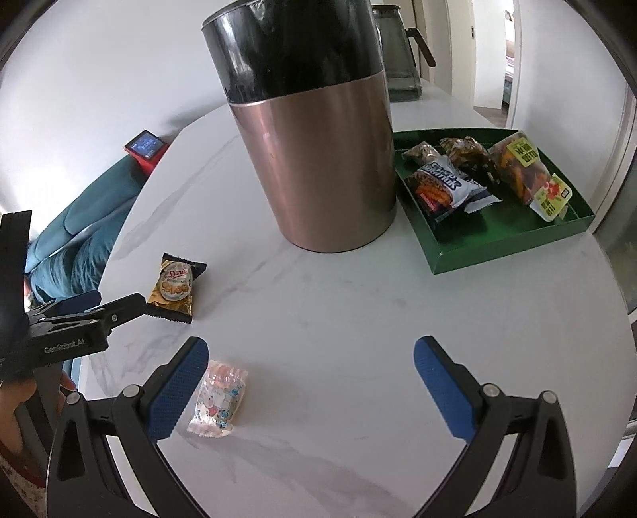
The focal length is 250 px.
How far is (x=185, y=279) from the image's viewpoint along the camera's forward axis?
251mm

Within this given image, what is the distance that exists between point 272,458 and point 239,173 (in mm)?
404

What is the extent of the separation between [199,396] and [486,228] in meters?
0.341

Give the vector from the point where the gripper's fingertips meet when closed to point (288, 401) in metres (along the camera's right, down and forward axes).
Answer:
(-0.021, 0.076, 0.052)

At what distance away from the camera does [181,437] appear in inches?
6.77

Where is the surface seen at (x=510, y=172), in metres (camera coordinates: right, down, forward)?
(0.253, -0.119, 0.217)

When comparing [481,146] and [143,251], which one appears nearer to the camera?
[481,146]

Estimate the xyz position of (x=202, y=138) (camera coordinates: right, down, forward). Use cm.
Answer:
(-30.0, -35.2, 55.9)

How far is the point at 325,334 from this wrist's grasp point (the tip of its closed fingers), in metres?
0.082

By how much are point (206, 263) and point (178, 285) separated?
5.0cm

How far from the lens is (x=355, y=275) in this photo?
23.3cm

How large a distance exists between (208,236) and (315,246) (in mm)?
160

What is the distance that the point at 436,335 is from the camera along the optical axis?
18.3 centimetres

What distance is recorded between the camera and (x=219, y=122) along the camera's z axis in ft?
1.961

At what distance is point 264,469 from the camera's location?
149 mm

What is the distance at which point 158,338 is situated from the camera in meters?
0.242

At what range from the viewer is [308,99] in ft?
0.425

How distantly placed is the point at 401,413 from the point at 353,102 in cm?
23.0

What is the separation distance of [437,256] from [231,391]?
212mm

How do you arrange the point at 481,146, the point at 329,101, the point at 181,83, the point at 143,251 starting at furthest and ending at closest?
the point at 181,83
the point at 143,251
the point at 481,146
the point at 329,101

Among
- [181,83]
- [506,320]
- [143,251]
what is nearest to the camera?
[506,320]

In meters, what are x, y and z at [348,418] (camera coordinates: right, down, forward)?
(0.029, 0.119, 0.164)

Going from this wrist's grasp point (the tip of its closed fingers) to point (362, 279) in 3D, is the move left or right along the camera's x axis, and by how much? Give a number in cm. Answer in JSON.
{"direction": "right", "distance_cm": 4.7}

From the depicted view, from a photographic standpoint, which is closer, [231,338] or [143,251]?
[231,338]

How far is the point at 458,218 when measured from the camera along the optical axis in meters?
0.238

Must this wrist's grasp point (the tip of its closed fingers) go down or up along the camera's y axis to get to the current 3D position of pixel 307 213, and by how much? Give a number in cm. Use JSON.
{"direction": "up", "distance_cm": 8.3}
